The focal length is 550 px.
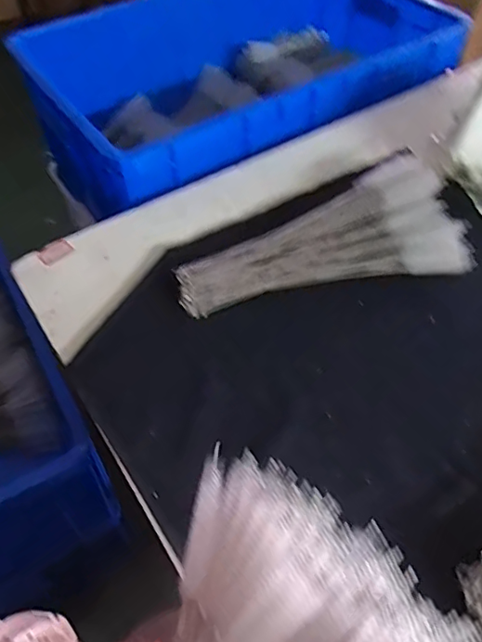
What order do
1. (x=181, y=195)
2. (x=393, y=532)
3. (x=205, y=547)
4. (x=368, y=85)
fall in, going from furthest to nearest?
1. (x=368, y=85)
2. (x=181, y=195)
3. (x=393, y=532)
4. (x=205, y=547)

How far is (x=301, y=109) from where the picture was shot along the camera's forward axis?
2.389ft

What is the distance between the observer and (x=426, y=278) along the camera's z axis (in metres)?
0.57

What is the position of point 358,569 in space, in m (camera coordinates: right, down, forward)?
(0.047, 0.100, 0.225)

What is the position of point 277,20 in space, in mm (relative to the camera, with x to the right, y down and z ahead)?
(69, -576, 1067)

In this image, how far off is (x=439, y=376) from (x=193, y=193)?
34.5 centimetres

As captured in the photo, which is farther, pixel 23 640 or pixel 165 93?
pixel 165 93

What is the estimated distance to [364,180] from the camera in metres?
0.63

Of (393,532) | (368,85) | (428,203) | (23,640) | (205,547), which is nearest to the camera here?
(205,547)

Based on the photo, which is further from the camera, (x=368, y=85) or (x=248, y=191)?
(x=368, y=85)

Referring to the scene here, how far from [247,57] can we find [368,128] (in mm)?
362

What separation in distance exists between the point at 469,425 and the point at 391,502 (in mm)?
103

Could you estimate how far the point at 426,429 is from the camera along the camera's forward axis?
479mm

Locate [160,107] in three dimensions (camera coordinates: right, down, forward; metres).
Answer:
(-0.149, -0.395, 1.020)

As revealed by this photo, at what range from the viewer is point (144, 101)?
39.10 inches

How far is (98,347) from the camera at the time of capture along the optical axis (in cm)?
52.3

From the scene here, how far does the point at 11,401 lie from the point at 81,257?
1.382 feet

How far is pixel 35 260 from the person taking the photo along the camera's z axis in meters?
0.60

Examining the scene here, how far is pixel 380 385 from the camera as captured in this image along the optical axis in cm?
49.7

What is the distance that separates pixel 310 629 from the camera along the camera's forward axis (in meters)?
0.22

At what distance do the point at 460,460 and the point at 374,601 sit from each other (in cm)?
27.8

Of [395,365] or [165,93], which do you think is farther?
[165,93]

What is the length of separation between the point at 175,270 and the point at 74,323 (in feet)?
0.38
